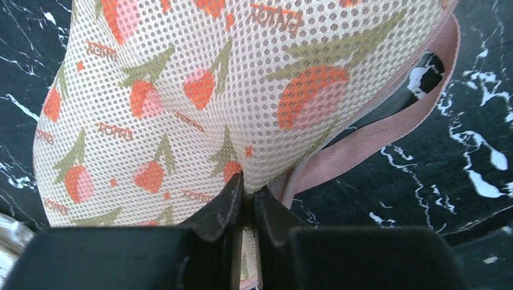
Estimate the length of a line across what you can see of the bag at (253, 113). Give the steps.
Real size ≈ 23.8 cm
Endpoints: (42, 113), (428, 113)
Size in the image = 428 - 42 = 386 px
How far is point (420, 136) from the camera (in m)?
0.16
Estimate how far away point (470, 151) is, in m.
0.15
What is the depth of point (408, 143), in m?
0.16
